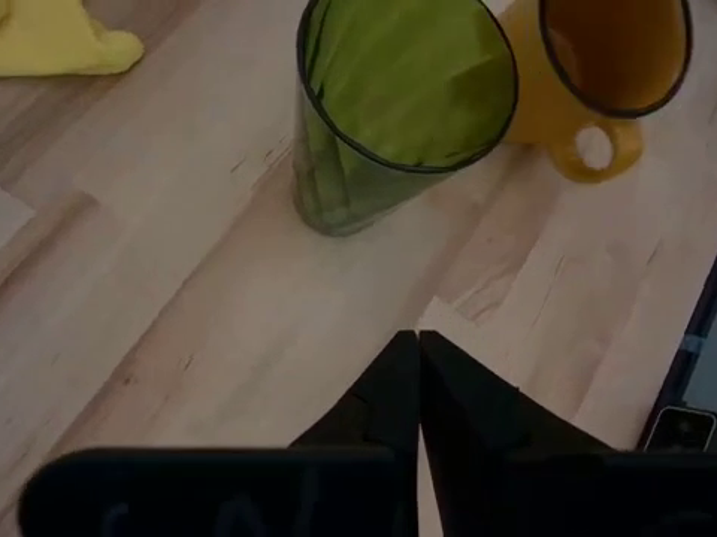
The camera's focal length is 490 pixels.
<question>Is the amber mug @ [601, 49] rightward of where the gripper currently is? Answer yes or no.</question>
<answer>yes</answer>
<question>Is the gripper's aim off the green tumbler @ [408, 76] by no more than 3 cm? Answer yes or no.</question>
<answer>no</answer>
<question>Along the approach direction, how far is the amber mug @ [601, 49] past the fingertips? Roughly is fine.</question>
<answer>about 27 cm</answer>
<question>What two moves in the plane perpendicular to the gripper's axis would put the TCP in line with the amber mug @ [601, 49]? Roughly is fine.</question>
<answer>right by 15 cm and up by 9 cm</answer>
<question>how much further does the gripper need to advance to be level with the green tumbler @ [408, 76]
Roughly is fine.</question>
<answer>about 16 cm</answer>
